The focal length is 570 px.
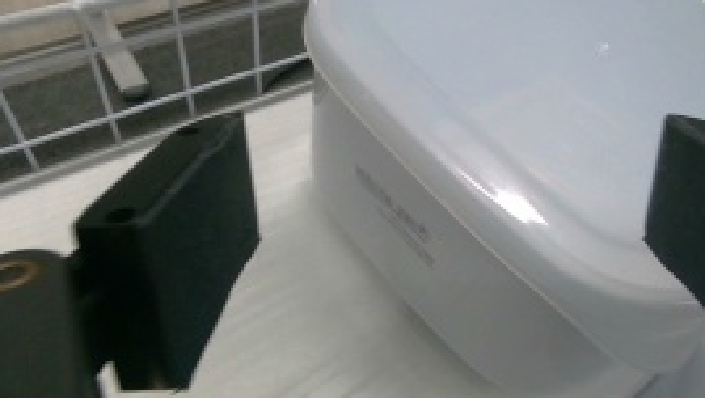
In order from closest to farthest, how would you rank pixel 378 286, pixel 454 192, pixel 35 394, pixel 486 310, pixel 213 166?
pixel 35 394
pixel 213 166
pixel 454 192
pixel 486 310
pixel 378 286

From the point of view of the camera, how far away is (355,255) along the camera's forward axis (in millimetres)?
170

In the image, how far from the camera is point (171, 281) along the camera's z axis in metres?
0.078

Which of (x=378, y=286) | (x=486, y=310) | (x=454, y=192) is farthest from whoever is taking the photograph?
(x=378, y=286)

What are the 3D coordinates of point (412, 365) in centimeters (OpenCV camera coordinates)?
(1.6, 4.3, 14.8)

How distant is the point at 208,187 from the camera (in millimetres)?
90

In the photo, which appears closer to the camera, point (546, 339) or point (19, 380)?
point (19, 380)

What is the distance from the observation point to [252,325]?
155 mm

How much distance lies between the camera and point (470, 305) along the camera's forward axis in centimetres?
13.5

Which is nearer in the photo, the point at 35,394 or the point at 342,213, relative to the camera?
the point at 35,394

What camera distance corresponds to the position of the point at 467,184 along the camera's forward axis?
0.110 meters

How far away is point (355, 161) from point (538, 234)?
63 mm

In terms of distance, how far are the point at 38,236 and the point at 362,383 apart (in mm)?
104

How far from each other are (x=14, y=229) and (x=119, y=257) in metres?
0.124

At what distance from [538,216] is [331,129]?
70 mm

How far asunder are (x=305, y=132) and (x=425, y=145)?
0.302ft

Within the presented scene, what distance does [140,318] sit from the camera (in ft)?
0.247

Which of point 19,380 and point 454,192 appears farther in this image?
point 454,192

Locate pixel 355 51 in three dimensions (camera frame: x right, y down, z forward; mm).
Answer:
(1, -35, 132)

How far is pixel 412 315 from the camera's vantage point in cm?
15.7

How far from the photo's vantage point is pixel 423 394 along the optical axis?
0.471 ft

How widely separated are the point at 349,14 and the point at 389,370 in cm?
9.0

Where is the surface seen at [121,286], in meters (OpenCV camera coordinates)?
(-0.028, 0.011, 0.075)
